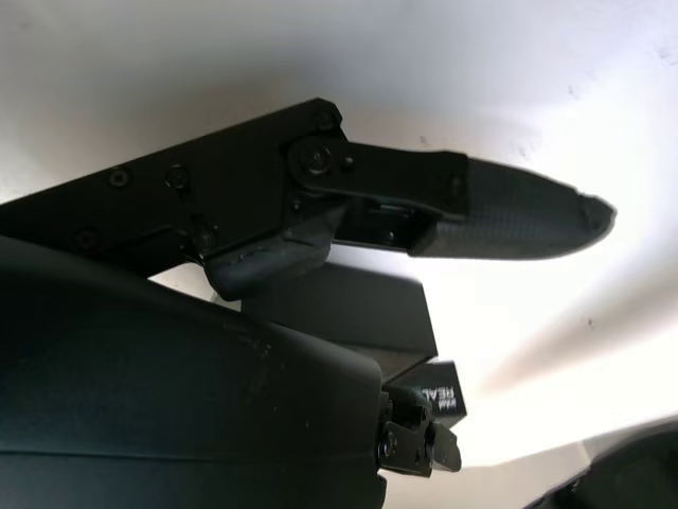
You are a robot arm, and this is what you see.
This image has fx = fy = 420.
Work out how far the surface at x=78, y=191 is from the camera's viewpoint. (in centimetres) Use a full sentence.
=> The range from the camera to the surface at x=78, y=191 is 6.9 centimetres.
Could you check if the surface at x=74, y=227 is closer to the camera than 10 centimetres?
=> yes
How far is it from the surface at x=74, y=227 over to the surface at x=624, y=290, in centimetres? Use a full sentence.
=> The real-world distance between the surface at x=74, y=227 and the surface at x=624, y=290 is approximately 22.7 centimetres.
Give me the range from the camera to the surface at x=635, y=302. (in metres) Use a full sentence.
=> From the viewpoint of this photo, the surface at x=635, y=302 is 0.213 metres away.
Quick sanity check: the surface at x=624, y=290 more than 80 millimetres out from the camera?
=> yes
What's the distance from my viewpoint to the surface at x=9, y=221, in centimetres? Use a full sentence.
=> From the lens, the surface at x=9, y=221 is about 6.6 centimetres away.
